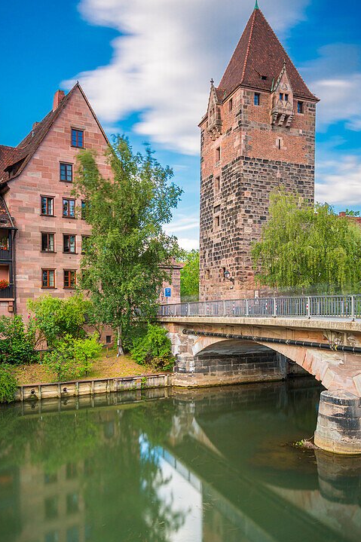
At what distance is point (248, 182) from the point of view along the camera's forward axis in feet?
88.9

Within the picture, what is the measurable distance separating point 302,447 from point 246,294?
43.5 feet

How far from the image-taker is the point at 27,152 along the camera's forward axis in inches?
1065

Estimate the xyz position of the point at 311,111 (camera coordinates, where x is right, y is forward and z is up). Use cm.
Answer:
(811, 2949, 978)

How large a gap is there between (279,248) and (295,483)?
12.1 m

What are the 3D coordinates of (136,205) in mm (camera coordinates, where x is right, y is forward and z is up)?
(-2249, 23098, 3283)

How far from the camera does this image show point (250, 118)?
2754cm

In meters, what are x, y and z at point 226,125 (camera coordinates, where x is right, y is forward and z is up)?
(2.82, 29.21, 8.98)

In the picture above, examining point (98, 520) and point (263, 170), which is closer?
point (98, 520)

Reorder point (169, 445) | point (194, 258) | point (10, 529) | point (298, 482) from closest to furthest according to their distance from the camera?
point (10, 529), point (298, 482), point (169, 445), point (194, 258)

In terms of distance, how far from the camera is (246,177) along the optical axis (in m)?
27.1

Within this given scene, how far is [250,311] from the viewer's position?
17.6 meters

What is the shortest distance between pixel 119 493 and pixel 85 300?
1486cm

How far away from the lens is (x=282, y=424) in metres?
16.4

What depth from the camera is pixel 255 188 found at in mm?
27267

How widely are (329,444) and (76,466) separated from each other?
7399 millimetres

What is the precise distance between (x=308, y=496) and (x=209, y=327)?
1075cm

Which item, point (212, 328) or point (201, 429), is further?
point (212, 328)

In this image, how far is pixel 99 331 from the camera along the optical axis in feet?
81.7

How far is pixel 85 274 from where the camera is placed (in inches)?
940

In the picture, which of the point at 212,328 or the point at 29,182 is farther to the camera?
the point at 29,182

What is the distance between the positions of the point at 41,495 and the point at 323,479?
23.5 feet

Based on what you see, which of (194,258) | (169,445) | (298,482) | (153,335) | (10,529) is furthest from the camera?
(194,258)
